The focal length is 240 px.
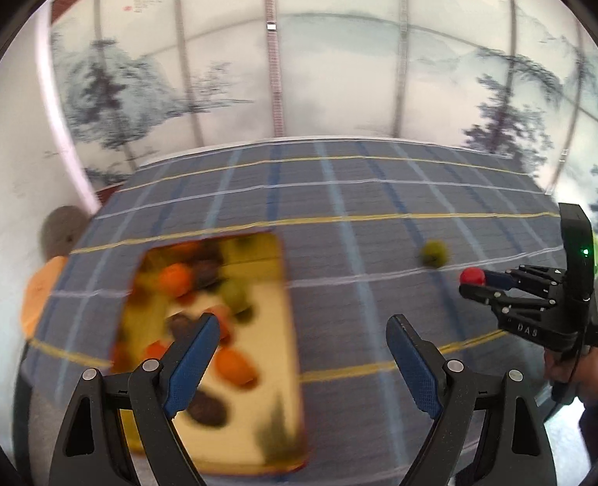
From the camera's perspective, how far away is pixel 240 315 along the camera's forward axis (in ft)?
0.81

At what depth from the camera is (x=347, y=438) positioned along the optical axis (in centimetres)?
15.1

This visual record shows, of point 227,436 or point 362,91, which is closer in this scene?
point 227,436

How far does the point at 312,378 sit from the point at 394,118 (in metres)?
1.01

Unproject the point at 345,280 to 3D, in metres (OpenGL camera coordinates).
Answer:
(0.054, -0.043, -0.274)

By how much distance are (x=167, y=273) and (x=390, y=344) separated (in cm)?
24.8

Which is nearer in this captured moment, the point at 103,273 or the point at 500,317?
the point at 500,317

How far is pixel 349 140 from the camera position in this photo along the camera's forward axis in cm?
59.3

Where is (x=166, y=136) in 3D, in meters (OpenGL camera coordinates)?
(-0.719, 0.582, -1.060)

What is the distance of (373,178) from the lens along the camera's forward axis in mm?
439

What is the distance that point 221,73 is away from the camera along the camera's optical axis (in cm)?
80.1

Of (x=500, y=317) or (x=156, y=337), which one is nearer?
(x=500, y=317)

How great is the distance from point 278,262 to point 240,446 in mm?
216

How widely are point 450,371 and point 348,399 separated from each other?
0.15m

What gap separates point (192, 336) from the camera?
0.280 feet

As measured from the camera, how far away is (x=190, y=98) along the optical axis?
3.069 ft

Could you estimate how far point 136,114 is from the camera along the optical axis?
0.94 metres

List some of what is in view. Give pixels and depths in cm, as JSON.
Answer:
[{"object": "box", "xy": [278, 426], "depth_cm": 16.4}]
